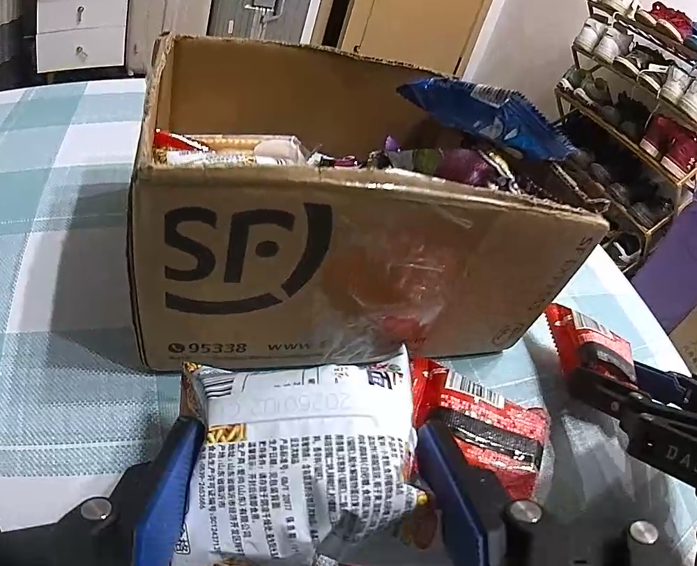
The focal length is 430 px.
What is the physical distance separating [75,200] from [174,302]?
0.678 feet

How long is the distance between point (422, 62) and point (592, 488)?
300.0 cm

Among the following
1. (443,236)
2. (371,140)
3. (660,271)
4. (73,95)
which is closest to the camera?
(443,236)

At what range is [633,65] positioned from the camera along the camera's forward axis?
1.431 meters

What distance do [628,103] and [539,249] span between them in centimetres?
214.1

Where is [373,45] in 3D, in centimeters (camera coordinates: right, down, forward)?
(19.0, -152.9, 246.7)

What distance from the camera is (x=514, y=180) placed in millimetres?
242

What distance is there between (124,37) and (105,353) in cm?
201.6

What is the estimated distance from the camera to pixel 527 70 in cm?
244.2

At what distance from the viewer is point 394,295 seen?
0.720 ft

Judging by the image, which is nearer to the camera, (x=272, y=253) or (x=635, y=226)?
(x=272, y=253)

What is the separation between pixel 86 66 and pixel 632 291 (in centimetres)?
221.9

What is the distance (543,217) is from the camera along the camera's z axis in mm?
206

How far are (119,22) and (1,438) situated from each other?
6.731ft

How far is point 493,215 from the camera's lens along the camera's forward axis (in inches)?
7.59

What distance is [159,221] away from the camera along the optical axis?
14.7cm

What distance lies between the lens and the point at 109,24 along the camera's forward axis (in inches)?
58.56

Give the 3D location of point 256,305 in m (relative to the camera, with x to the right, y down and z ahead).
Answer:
(-0.043, 0.010, 0.197)

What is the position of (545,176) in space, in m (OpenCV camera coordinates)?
(0.135, -0.074, 0.266)

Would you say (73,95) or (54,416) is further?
(73,95)

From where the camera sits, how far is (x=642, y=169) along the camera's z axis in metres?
1.715

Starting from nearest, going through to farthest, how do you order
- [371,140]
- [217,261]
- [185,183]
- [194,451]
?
[194,451] < [185,183] < [217,261] < [371,140]

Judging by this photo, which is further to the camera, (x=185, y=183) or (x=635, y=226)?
(x=635, y=226)
